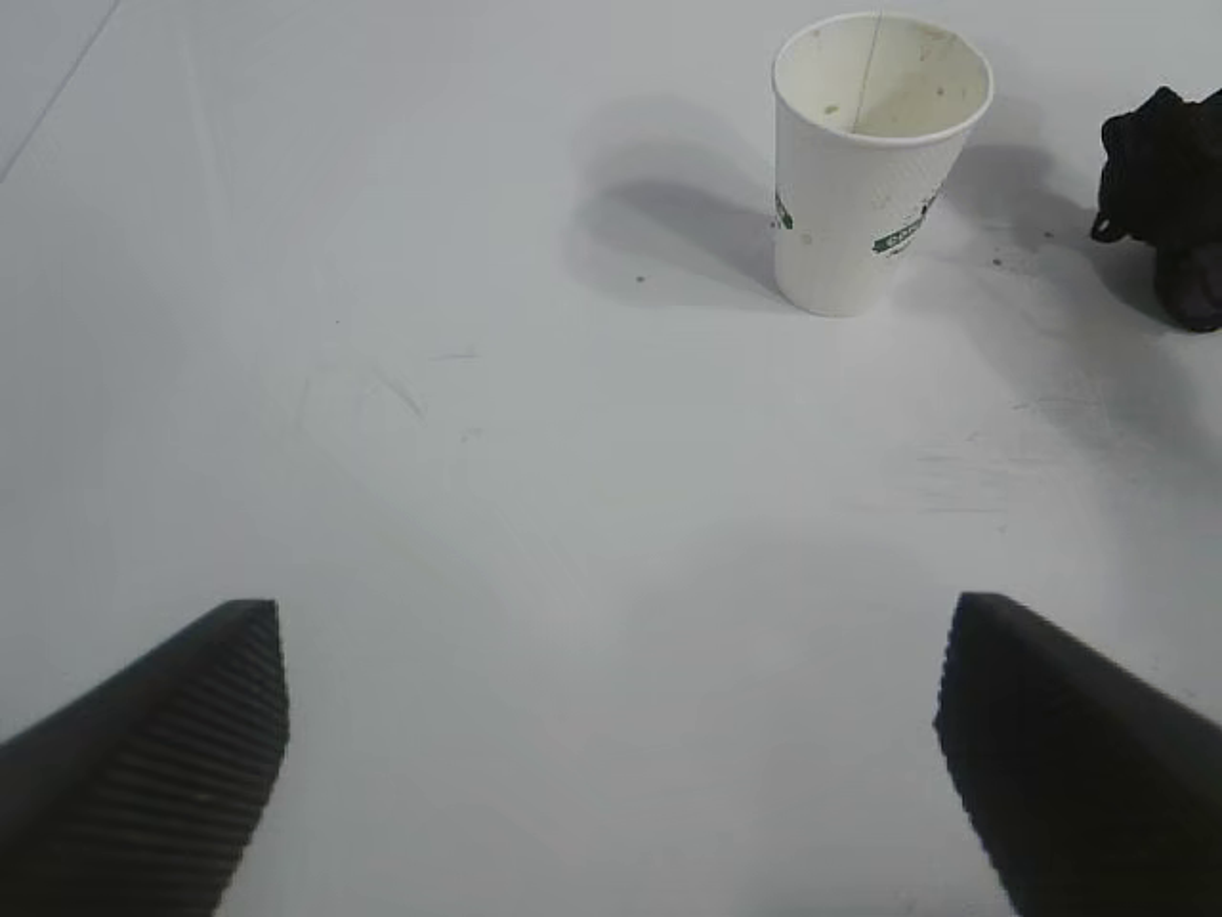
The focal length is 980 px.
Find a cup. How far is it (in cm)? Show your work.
Position in the image: (869, 161)
Opposite edges: (776, 114), (933, 201)
Apparent size = sqrt((933 - 776)^2 + (201 - 114)^2) = 179 px
Actual size: about 8.0 cm
Depth = focal length * actual size / apparent size = 980 * 8.0 / 179 = 43.8 cm
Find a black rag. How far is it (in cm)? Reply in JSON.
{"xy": [1169, 182], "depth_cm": 46.3}
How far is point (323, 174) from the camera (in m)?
0.555
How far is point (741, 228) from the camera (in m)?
0.532
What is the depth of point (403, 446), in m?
0.451
